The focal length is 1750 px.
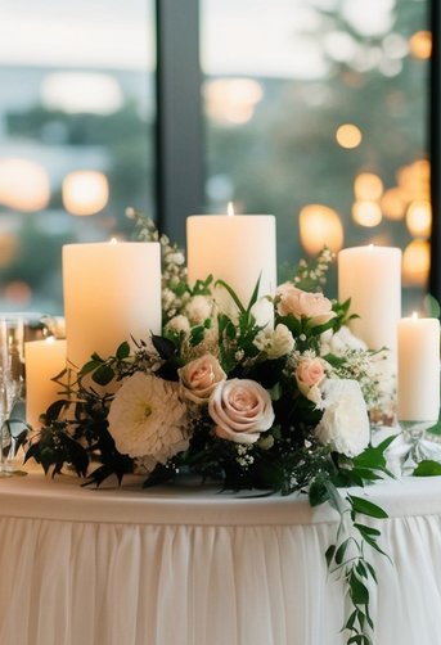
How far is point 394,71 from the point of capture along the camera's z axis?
49.7 feet

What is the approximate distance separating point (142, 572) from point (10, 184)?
586 inches

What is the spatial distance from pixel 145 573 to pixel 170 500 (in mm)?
95

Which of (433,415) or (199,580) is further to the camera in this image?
(433,415)

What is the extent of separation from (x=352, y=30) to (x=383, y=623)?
13415 millimetres

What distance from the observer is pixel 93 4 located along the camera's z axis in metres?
15.1

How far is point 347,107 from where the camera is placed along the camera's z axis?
1549cm

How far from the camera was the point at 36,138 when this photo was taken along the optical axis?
16695mm

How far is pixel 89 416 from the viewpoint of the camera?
224 cm

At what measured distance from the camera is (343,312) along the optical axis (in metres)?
2.34

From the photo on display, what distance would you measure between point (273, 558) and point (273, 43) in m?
13.5

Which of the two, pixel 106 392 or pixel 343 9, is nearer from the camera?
pixel 106 392

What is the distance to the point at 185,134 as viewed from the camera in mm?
5933

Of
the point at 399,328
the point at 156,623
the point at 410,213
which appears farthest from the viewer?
the point at 410,213

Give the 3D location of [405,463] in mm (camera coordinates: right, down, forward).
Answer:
(261, 198, 2458)

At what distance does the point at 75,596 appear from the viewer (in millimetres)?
2100

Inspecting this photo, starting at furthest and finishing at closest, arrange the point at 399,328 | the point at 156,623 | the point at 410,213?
1. the point at 410,213
2. the point at 399,328
3. the point at 156,623

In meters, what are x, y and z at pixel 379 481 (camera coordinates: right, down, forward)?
(0.21, 0.21, 2.27)

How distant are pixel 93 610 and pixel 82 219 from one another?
14.6m

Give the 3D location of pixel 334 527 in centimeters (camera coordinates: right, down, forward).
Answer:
(14, 25, 212)

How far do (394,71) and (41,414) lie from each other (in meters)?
13.0

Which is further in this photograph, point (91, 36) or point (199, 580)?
point (91, 36)

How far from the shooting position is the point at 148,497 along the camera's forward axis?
7.02 feet
